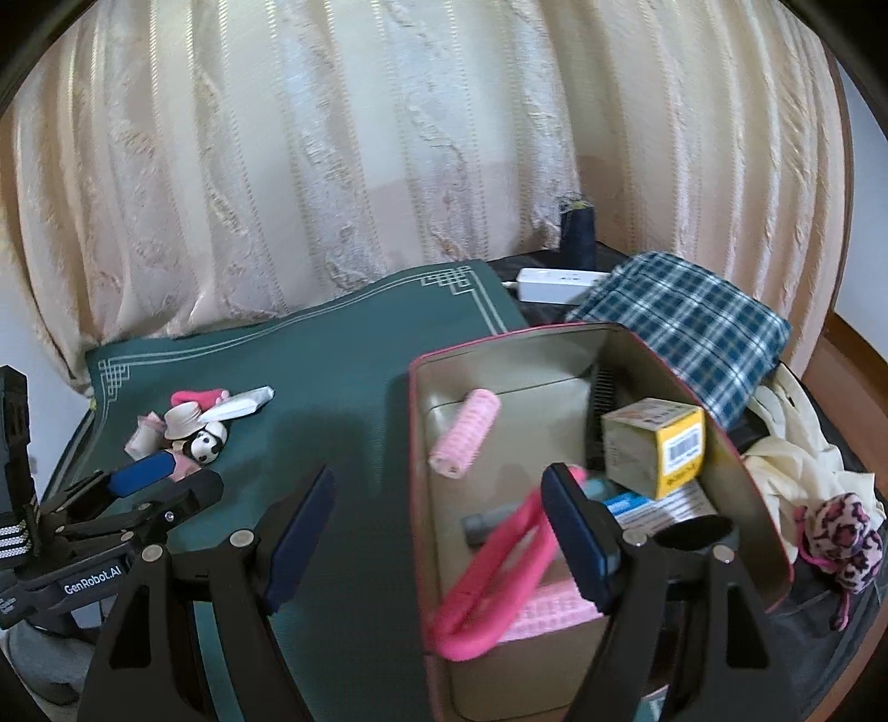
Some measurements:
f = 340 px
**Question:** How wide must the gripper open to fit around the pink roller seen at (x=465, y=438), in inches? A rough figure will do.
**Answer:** 1

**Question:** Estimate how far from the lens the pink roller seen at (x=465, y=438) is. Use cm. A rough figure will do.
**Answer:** 23

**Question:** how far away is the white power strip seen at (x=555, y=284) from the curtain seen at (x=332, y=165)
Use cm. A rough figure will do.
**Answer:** 32

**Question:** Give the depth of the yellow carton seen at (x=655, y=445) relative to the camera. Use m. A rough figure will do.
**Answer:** 0.15

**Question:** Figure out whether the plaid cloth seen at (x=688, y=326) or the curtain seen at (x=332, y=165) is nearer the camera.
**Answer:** plaid cloth

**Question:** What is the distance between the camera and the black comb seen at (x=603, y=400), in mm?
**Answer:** 243

